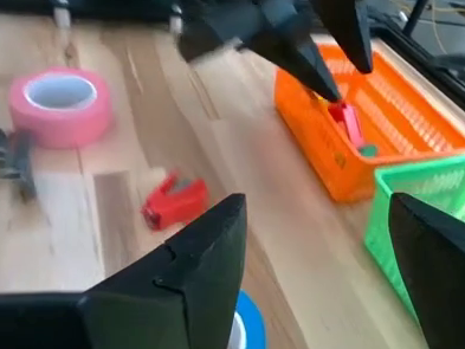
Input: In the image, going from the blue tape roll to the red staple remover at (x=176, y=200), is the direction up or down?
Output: Up.
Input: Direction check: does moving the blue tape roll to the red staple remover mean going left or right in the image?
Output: Left.
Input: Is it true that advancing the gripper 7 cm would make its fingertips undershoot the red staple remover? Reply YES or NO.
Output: YES.
